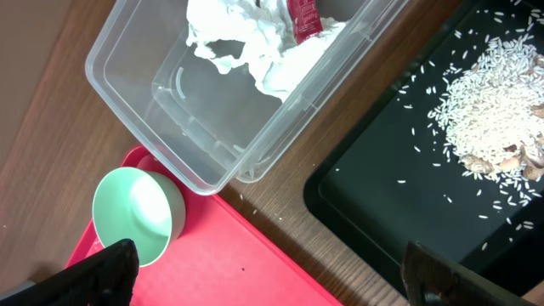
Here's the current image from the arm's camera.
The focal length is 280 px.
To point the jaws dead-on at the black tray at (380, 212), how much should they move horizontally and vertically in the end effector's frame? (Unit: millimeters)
Go 112mm to the right and 102mm down.
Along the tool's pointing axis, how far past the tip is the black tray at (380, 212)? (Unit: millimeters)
The black tray at (380, 212): 158mm.
